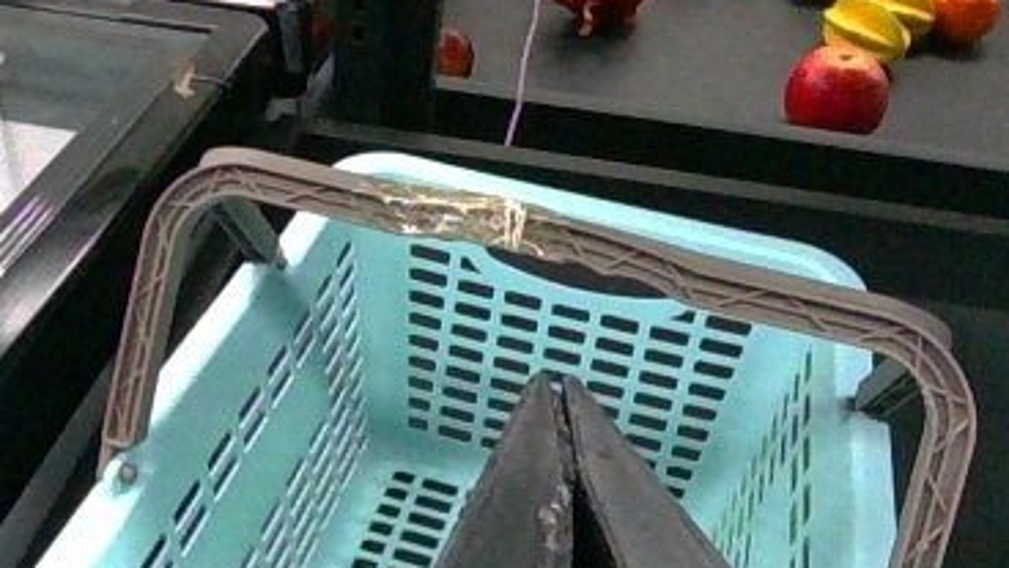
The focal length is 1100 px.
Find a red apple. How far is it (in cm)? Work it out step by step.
Location: (837, 91)
Edges: (789, 80), (887, 94)
Apparent size = sqrt((887 - 789)^2 + (94 - 80)^2) = 99 px
Physical size ≈ 9.2 cm
Distance = focal length * physical size / apparent size = 1100 * 9.2 / 99 = 102.2 cm
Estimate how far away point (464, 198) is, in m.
0.366
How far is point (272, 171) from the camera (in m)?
0.383
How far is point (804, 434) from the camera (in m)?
0.519
